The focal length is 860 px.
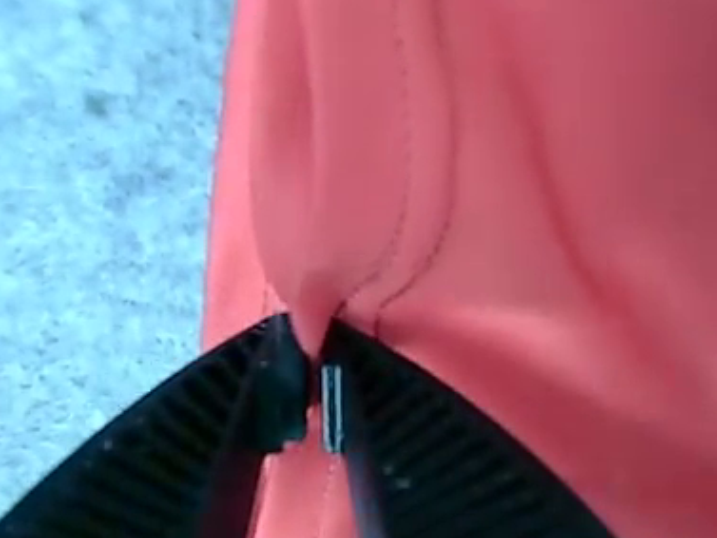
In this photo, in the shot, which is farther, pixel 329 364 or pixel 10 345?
pixel 10 345

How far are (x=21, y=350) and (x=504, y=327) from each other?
0.289ft

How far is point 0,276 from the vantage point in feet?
0.499

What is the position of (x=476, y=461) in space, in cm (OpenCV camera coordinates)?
(1.3, 2.2, 10.0)

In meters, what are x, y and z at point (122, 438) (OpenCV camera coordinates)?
(-0.028, 0.020, 0.103)

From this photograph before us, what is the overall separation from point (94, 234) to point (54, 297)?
0.014 m

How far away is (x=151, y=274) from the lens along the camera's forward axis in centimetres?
15.5

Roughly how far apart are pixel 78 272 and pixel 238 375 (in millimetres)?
51

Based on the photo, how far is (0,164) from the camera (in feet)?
0.469

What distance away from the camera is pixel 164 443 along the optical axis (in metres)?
0.103

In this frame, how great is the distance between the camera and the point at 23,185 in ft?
0.475

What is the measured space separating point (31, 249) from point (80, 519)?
7.1 cm

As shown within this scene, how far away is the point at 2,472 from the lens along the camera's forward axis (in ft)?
0.580

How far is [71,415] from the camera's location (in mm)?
170

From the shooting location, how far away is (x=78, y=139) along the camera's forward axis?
0.472 feet

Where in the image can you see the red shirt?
(668,134)
